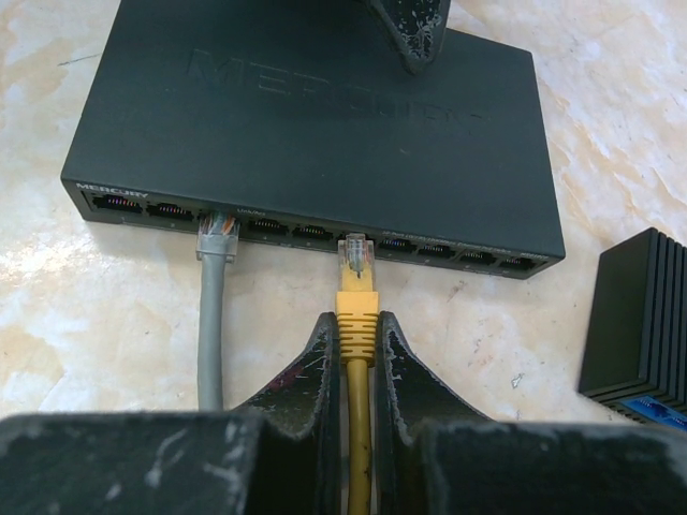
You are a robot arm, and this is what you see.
Determine whether the surface at 273,298 is positioned at a distance of less than 30 centimetres from the camera. (Y/N)

Y

Compute the norm of the vector from the surface at 672,378 to the surface at 491,82. Report lengths in cm. Just the number.

12.7

Please give distance of the surface at 546,348 from the surface at 273,298. Report lengths in cm. Just the number.

10.3

distance from the surface at 544,408 to the surface at 446,89, in cm? Just the number.

12.3

If I'm looking through this camera, how far away is the surface at 140,62, in cm? Just the number.

14.6

